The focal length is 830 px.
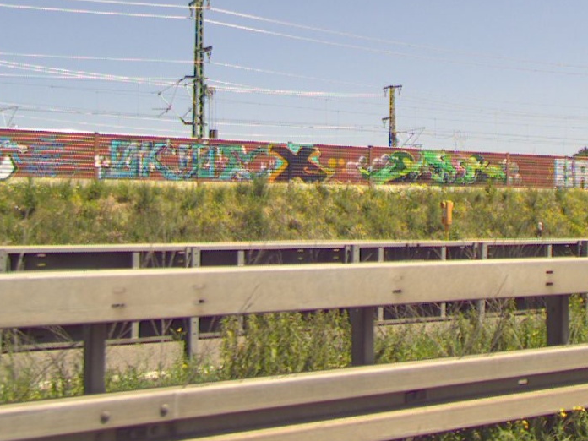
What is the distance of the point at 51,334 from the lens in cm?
327

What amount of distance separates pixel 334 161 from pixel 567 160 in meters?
17.6

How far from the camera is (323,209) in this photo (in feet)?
128

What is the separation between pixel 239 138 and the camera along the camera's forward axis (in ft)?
135

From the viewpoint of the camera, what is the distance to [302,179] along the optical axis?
43.0 meters

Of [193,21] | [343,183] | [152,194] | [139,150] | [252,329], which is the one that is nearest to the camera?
[252,329]

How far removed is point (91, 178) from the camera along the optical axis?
35.5 metres

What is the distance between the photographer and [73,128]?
3730 cm

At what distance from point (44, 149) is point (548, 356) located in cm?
3499

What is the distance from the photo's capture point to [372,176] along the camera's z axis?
4528 centimetres

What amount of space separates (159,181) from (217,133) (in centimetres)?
477

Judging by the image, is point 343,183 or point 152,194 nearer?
point 152,194

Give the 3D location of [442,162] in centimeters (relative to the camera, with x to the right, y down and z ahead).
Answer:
(853, -320, 4753)

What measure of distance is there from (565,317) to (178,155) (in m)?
33.8

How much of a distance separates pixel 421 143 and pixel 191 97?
45.8 ft

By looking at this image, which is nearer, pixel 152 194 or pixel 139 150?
pixel 152 194

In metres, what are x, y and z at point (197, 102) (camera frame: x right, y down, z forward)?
(-5.84, -6.86, 50.26)

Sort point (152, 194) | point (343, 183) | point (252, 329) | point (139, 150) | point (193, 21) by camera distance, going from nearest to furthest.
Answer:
point (252, 329) → point (152, 194) → point (139, 150) → point (343, 183) → point (193, 21)

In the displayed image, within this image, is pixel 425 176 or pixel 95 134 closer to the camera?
pixel 95 134

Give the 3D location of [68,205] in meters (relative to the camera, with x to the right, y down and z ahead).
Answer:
(-9.22, -0.60, 34.18)

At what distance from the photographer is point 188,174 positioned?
131ft

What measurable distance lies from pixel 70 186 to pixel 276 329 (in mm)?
31989

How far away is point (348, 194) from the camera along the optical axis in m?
41.7
